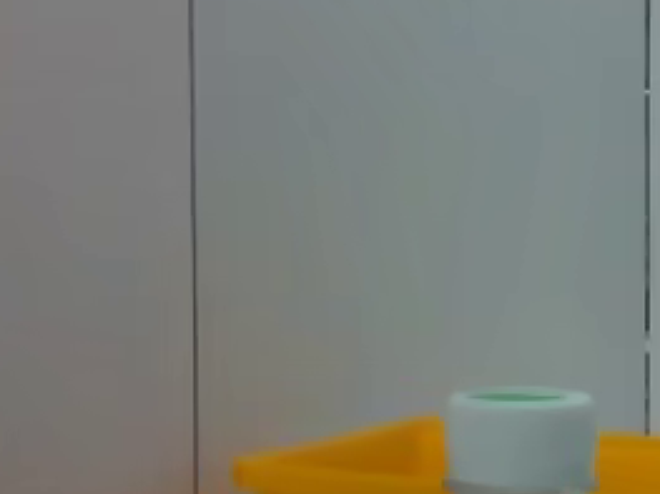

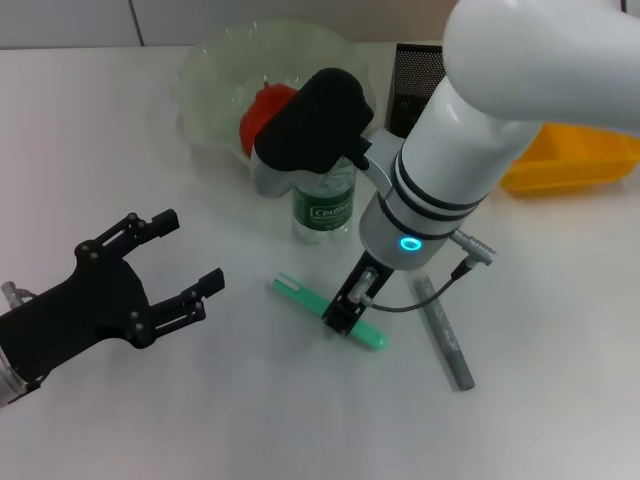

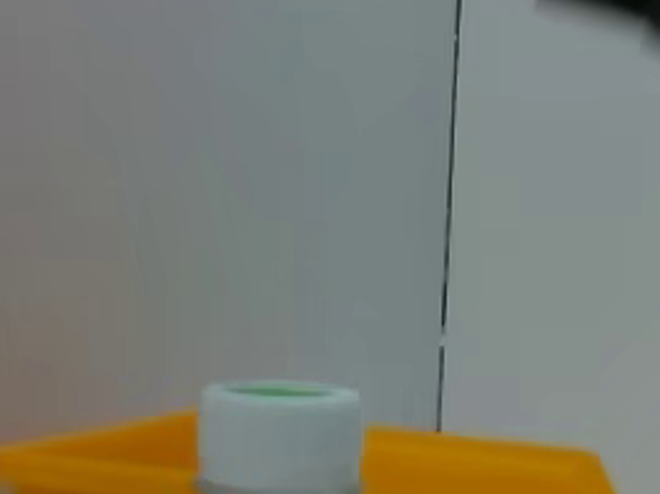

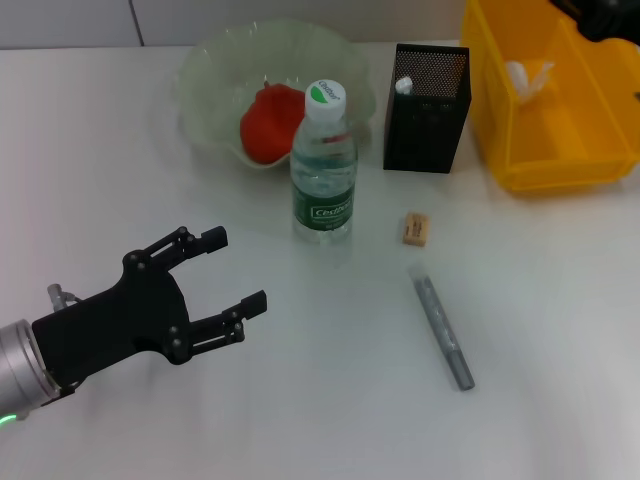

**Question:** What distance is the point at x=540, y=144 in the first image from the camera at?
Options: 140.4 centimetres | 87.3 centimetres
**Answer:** 87.3 centimetres

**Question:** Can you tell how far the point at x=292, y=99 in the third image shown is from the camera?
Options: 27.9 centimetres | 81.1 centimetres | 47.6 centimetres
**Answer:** 81.1 centimetres

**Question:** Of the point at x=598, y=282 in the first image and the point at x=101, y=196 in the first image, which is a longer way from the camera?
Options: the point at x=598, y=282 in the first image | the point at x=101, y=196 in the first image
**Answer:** the point at x=598, y=282 in the first image

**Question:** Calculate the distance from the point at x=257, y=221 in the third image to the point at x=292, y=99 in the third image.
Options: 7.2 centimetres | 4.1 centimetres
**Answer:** 7.2 centimetres

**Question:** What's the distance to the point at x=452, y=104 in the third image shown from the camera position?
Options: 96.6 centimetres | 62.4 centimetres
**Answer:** 96.6 centimetres

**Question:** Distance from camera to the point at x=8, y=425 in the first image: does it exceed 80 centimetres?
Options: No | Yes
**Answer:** No

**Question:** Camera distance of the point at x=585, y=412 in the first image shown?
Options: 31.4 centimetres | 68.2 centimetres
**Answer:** 31.4 centimetres

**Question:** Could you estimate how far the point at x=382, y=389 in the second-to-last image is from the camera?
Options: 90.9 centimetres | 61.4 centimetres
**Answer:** 90.9 centimetres

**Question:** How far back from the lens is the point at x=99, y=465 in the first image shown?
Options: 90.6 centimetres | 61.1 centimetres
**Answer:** 61.1 centimetres

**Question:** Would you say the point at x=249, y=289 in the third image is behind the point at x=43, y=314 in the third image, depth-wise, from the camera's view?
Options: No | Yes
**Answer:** Yes

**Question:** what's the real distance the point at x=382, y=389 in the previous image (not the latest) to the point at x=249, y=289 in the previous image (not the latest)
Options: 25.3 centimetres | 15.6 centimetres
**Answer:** 15.6 centimetres

